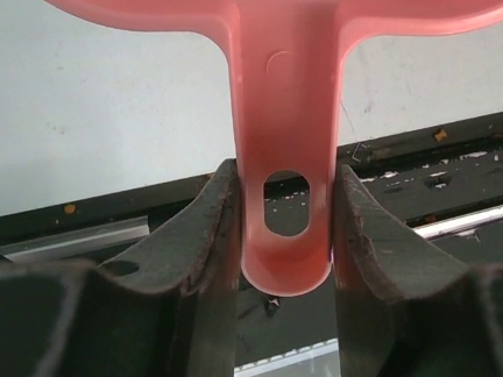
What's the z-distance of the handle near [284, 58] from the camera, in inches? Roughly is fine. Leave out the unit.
5

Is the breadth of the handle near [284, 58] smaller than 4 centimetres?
Yes.

